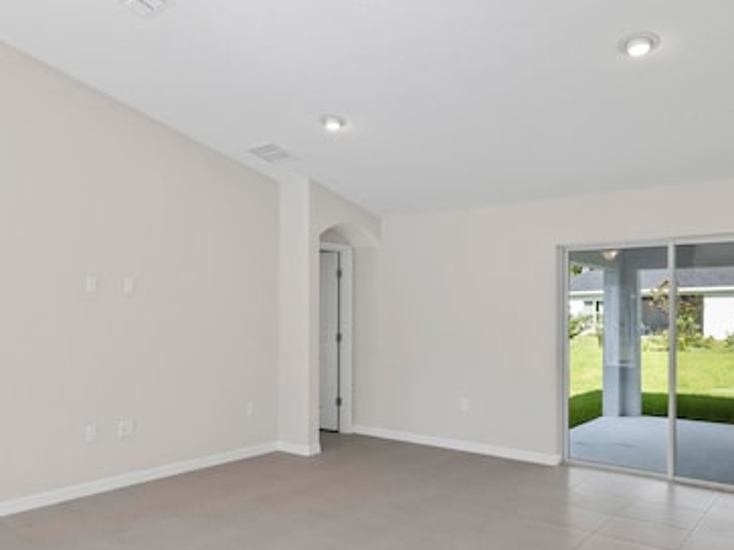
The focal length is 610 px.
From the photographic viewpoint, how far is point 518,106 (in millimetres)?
4344

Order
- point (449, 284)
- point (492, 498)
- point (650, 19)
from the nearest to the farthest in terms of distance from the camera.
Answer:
point (650, 19) → point (492, 498) → point (449, 284)

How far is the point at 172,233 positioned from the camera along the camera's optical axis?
5.42 metres

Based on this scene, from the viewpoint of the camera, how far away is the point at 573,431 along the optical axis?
5.89 metres

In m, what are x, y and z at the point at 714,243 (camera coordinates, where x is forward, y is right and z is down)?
(5.16, 2.92, -0.26)

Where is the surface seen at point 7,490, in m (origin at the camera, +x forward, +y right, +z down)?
(4.25, -2.59, 1.55)

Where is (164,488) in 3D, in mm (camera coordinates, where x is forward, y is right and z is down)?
(4900, -1669, 1761)

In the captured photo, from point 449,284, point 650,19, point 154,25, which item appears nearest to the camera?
point 650,19

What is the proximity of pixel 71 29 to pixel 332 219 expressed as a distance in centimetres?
304

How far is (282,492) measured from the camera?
4.82m

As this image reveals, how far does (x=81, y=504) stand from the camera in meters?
4.48

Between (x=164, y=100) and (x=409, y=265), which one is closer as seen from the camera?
(x=164, y=100)

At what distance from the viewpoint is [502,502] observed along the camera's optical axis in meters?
4.60

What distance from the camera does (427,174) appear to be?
572cm

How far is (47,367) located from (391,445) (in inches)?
140

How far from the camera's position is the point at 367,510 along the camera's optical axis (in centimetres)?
439

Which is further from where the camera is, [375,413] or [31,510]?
[375,413]

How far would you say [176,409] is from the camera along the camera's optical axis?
537cm

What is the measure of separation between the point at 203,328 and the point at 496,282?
2.93 m

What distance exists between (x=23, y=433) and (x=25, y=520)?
614mm

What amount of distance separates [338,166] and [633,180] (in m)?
2.61

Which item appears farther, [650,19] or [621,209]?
[621,209]

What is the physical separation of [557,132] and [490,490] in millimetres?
2877
